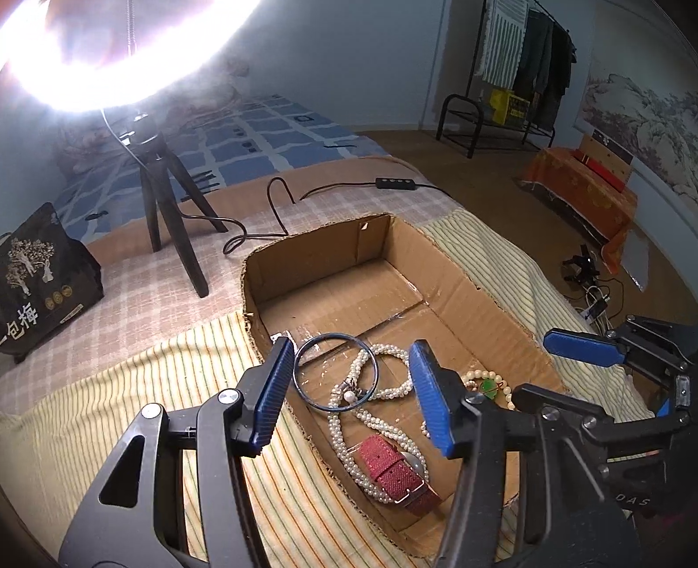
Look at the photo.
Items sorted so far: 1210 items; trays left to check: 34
<question>Find the depth of the pearls at x=383, y=385. Answer in cm.</question>
<answer>Approximately 21.5 centimetres.</answer>
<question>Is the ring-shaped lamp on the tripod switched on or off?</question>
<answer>Switched on</answer>
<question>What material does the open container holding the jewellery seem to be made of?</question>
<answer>Corrugated cardboard</answer>
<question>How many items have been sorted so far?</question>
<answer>1210 items</answer>
<question>How far is the box at x=489, y=305 from where the picture was taken, in cm?</question>
<answer>Approximately 21.2 centimetres.</answer>
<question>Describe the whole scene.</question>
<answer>An open box with a pearl necklace, a bangle, a red-strapped watch and a beaded piece inside sits on striped and checked cloth, with blue-tipped grippers around it. A bright lamp on a black tripod stands behind it, near a bed with blue patterned bedding. Further back are a clothes rack and a small table with an orange cover.</answer>
